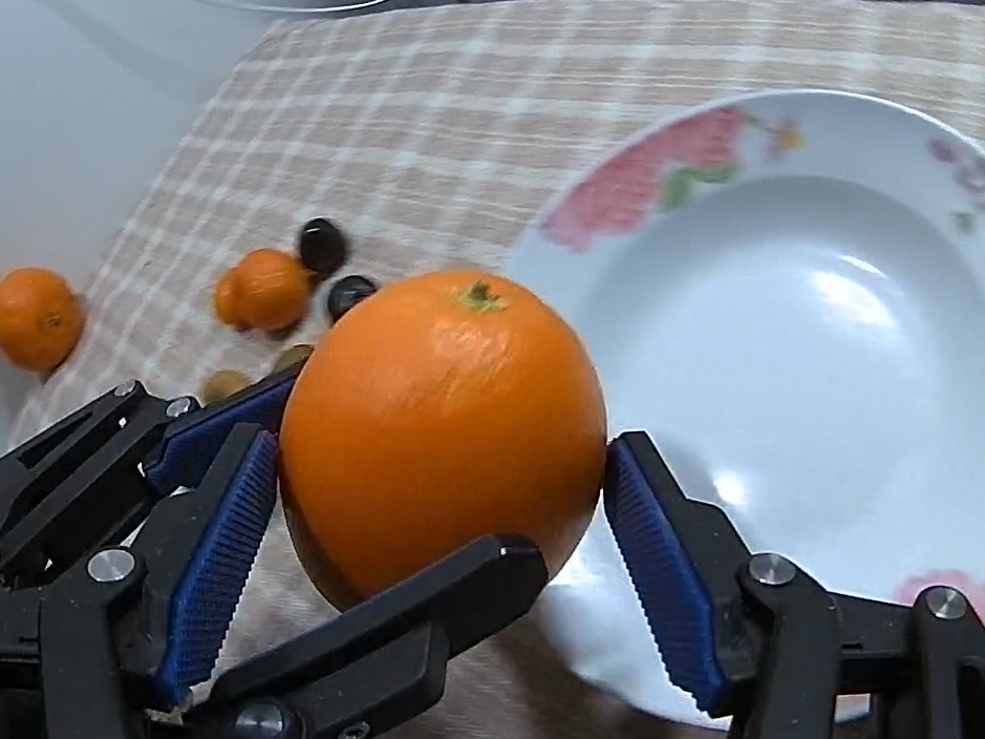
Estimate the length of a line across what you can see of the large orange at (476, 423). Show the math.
Actual span ≈ 5.8 cm
Opposite edges: (279, 454), (603, 404)
Span in the image = sqrt((603 - 279)^2 + (454 - 404)^2) = 328 px
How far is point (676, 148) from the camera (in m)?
0.196
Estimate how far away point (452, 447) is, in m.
0.095
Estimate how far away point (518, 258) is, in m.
0.203
